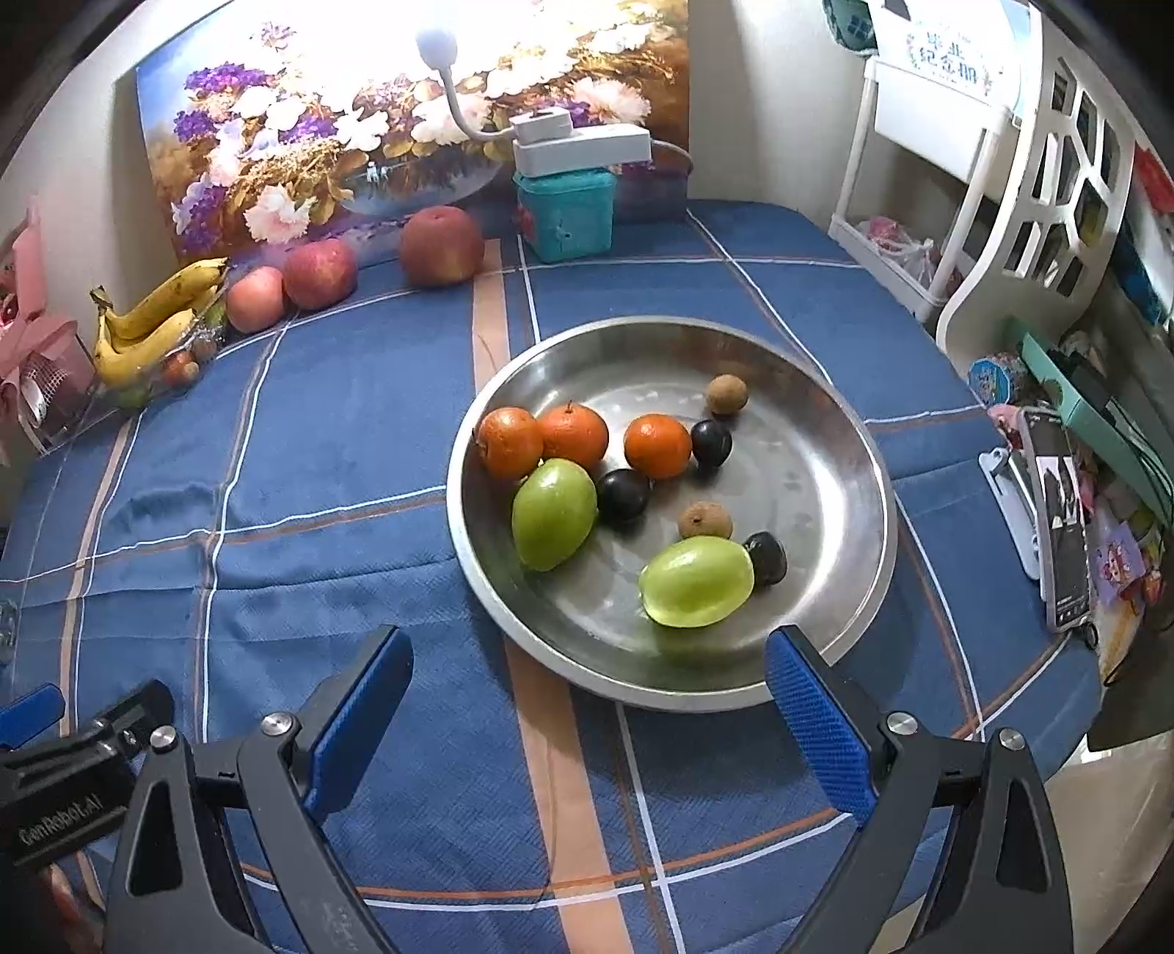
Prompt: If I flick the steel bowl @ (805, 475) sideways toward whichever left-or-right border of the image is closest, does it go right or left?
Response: right

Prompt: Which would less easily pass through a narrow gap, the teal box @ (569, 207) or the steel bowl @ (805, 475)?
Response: the steel bowl

